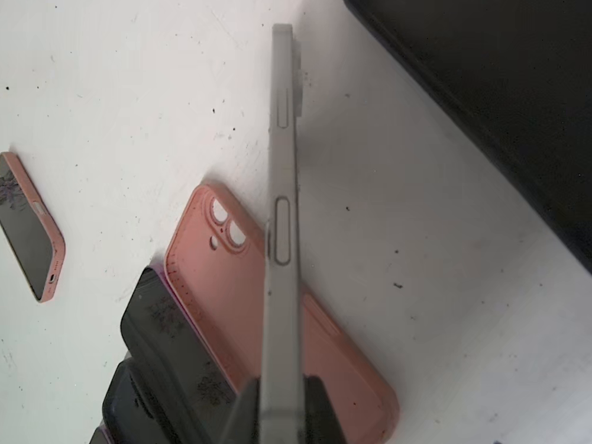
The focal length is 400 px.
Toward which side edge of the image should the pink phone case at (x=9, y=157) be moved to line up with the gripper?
right
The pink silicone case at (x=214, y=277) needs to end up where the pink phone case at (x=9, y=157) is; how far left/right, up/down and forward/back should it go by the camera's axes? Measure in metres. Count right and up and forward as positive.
[-0.247, 0.073, 0.183]
